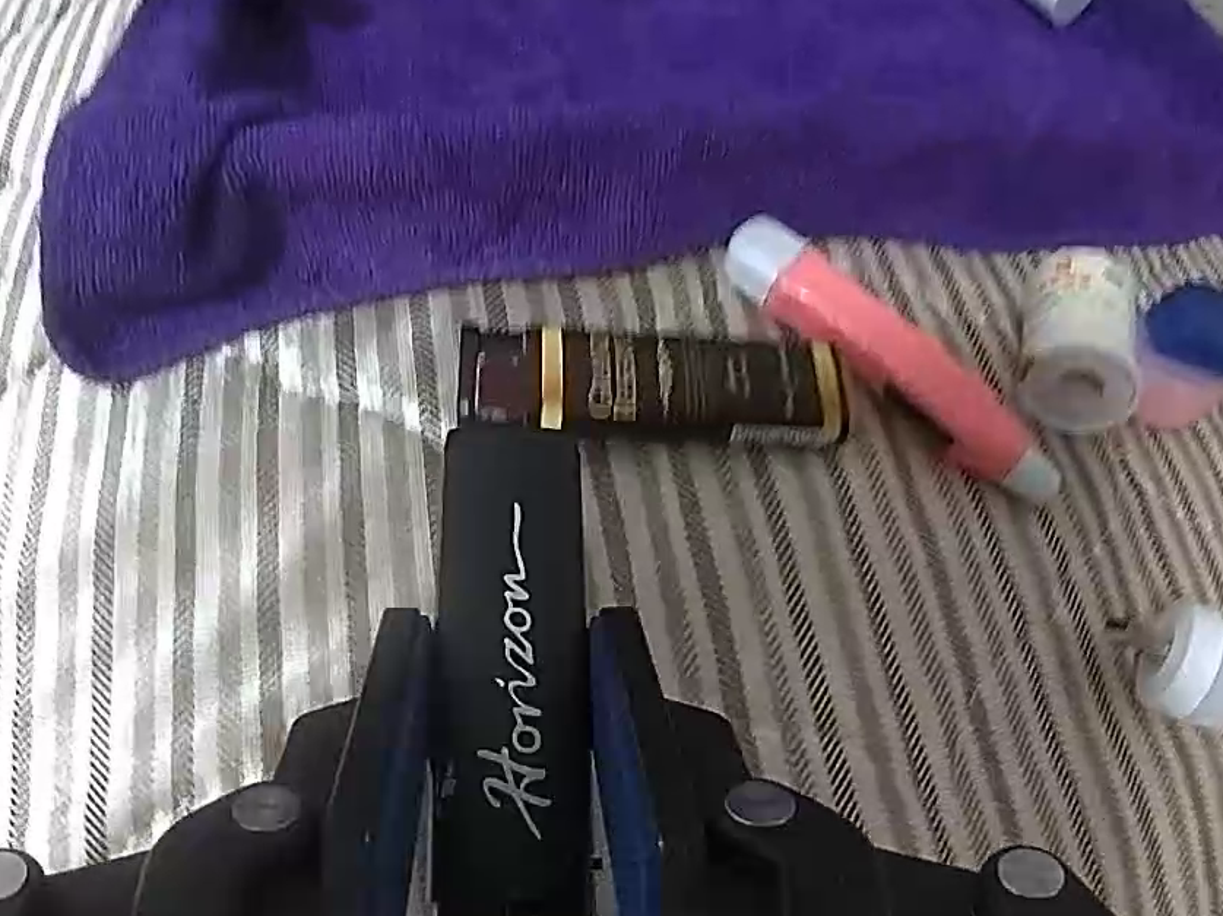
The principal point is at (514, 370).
Query: Express the location of the white roll relative to the camera as a 3D vector in inches, with the axes being x right, y down, z forward.
Result: 4.8, -0.6, 6.3
